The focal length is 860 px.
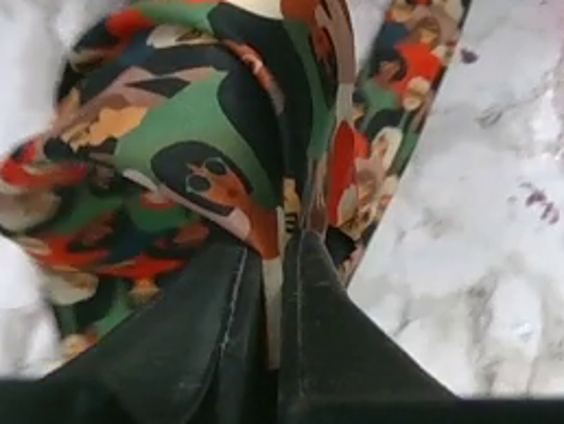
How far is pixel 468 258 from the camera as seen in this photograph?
42.9 centimetres

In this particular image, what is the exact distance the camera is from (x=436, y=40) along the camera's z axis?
0.423 m

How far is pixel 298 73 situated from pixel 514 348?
32.5 centimetres

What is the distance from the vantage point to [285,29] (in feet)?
0.436

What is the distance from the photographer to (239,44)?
131 millimetres

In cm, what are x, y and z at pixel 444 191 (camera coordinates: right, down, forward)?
(8.2, -1.1, 43.0)

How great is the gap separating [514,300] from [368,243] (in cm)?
7.9

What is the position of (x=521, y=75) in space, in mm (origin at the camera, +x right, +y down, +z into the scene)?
(123, -70, 432)

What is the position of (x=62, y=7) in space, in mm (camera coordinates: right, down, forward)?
(-113, -105, 437)

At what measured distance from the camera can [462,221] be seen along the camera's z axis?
429 millimetres

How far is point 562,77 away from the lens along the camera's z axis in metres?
0.432

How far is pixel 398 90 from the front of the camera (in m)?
0.419

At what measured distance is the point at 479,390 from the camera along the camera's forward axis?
0.426 metres

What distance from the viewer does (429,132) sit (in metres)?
0.432
